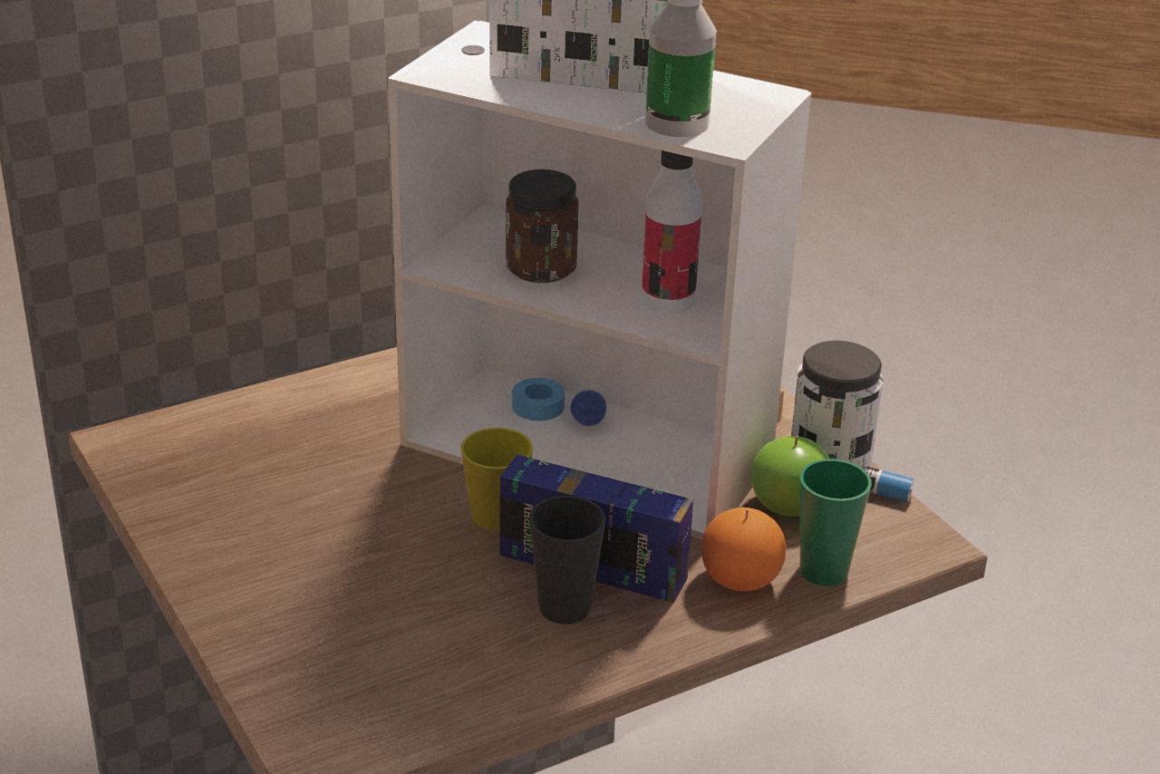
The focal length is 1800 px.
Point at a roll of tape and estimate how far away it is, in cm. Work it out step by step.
Location: (538, 406)
Edges: (512, 399), (564, 399)
Size in pixels = 564 − 512 = 52 px
Real size ≈ 5.6 cm
Depth = focal length × real size / size in pixels = 1800 × 5.6 / 52 = 193.8 cm
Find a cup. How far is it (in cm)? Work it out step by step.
Location: (488, 469)
Edges: (470, 509), (506, 428)
Size in pixels = √((506 − 470)² + (509 − 428)²) = 89 px
Real size ≈ 8.9 cm
Depth = focal length × real size / size in pixels = 1800 × 8.9 / 89 = 180.0 cm
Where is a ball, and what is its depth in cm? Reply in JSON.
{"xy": [588, 408], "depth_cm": 193.8}
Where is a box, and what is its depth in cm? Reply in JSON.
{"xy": [630, 531], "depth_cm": 170.2}
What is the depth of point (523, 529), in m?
1.752
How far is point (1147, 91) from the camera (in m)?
4.620
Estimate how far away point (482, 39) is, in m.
1.798
